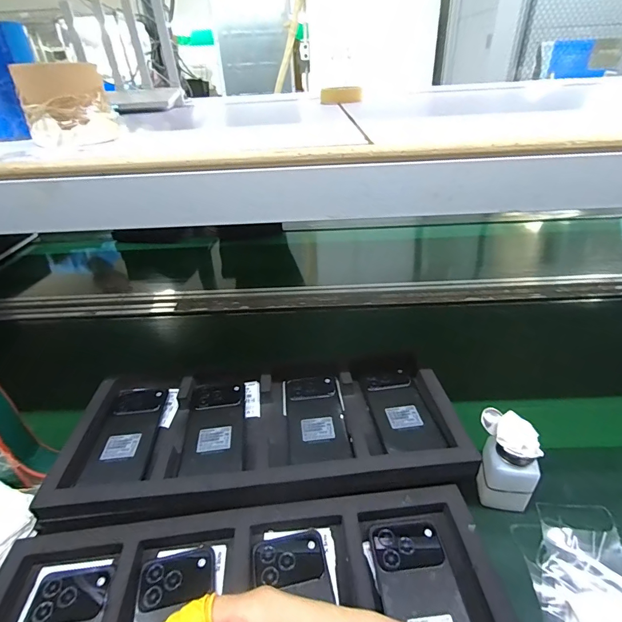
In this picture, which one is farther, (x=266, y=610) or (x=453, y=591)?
(x=453, y=591)

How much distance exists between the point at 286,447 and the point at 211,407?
0.13 meters

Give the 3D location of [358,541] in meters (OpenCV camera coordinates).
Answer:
(0.049, 0.239, 0.394)

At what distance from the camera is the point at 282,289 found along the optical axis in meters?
1.01

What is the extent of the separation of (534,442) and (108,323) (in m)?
0.88

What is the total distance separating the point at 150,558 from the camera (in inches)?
15.48

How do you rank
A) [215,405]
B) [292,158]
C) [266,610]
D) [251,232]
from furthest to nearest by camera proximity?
[251,232] → [215,405] → [292,158] → [266,610]

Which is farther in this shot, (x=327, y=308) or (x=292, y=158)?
(x=327, y=308)

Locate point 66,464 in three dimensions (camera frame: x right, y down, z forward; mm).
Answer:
(-281, 177, 438)

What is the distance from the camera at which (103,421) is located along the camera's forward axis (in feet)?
1.68

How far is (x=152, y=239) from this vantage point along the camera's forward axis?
1.33 m

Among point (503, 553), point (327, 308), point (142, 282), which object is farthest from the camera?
point (142, 282)

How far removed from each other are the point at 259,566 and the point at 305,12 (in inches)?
112.15

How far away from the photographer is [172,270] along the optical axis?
1.47 metres

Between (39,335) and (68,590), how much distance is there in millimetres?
725

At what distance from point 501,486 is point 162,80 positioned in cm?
125.9

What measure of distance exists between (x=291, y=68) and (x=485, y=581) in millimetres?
2824

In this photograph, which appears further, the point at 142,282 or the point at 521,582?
the point at 142,282

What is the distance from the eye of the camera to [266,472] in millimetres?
423

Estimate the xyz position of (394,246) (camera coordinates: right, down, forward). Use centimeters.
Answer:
(56.8, -44.0, 258.3)

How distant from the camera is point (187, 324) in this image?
90.7 cm

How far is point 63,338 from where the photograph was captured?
3.051 ft

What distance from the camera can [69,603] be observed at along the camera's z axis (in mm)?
363
